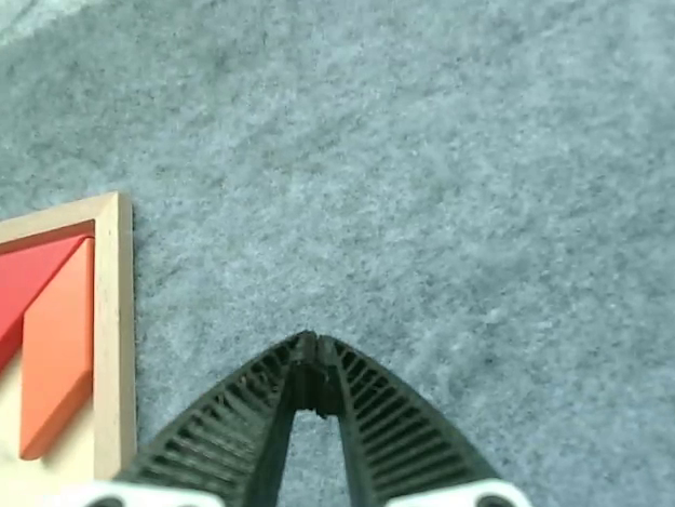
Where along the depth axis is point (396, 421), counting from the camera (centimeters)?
About 9.2 centimeters from the camera.
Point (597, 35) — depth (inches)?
6.5 inches or so.
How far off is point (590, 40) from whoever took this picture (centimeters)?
The camera is 16.6 centimeters from point (590, 40).
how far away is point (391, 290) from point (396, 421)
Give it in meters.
Best guess: 0.065 meters.
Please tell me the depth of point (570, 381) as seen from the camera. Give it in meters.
0.136 meters from the camera.
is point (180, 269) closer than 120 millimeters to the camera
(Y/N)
N.
